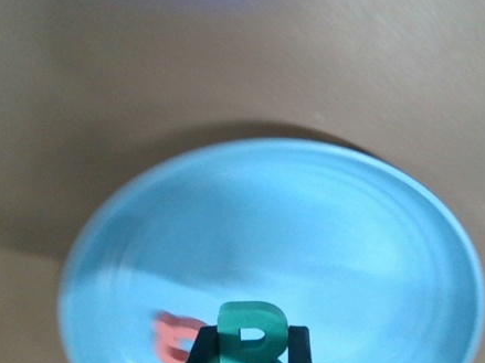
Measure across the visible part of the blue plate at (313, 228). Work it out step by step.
Real size: about 18.1 cm
Opposite edges: (66, 267), (481, 273)
Size in pixels = sqrt((481 - 66)^2 + (273 - 267)^2) = 415 px
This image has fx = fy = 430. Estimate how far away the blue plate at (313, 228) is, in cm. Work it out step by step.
Distance = focal length * real size / size in pixels = 430 * 18.1 / 415 = 18.8 cm
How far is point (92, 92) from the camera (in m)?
0.173
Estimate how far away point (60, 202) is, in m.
0.192
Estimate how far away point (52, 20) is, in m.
0.162
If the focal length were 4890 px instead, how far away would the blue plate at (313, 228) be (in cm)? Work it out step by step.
Distance = focal length * real size / size in pixels = 4890 * 18.1 / 415 = 213.3 cm
